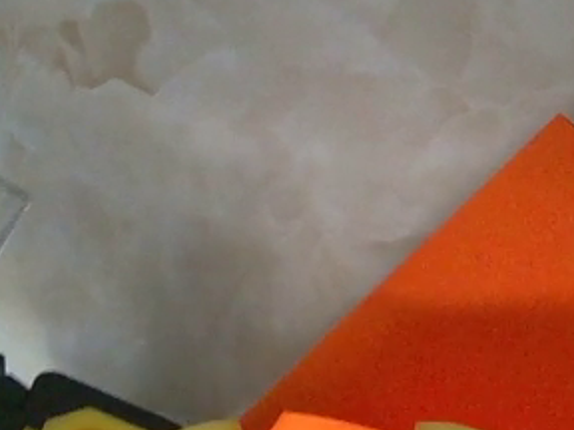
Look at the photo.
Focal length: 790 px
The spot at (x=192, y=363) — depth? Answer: around 0.226 m
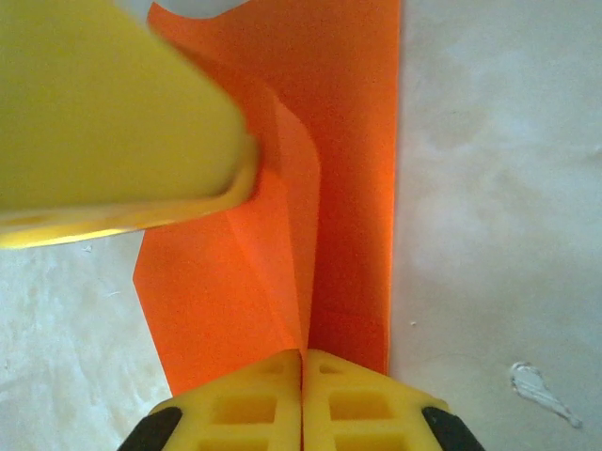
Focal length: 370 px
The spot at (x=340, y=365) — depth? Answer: around 0.080 m
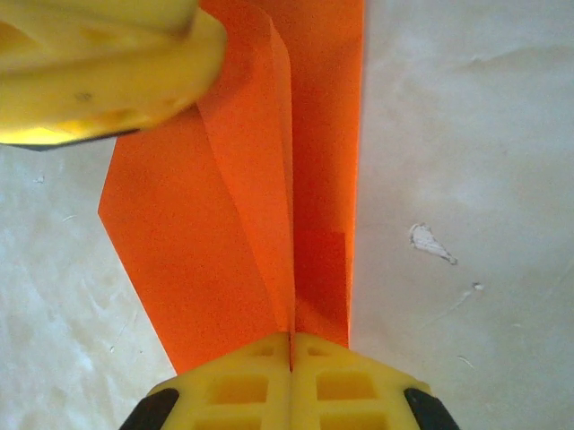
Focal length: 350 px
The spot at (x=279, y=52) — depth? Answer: around 0.104 m
